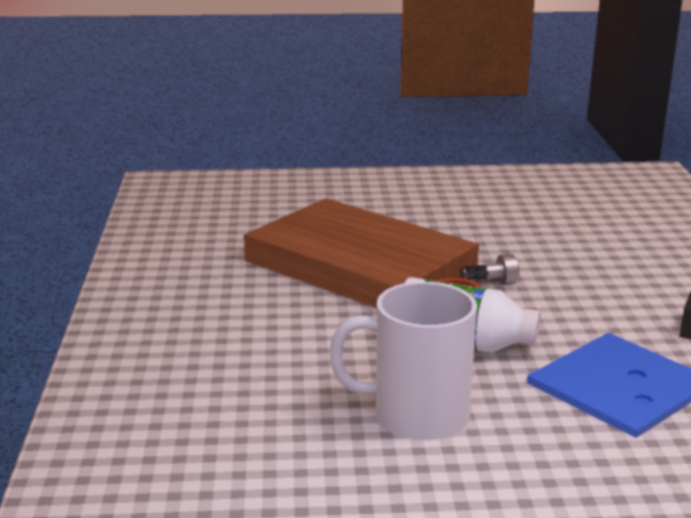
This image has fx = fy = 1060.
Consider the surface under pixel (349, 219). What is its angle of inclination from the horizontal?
~0°
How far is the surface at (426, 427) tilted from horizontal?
~90°
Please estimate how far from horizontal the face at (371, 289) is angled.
~90°
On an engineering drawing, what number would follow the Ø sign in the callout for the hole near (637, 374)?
~1.5 centimetres
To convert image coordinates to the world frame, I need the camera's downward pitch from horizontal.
~25°
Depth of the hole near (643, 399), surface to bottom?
~0.3 centimetres
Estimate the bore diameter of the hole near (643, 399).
~1.4 centimetres
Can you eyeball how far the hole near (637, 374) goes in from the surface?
~0.4 centimetres
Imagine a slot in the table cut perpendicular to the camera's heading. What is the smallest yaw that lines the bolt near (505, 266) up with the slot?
~15°
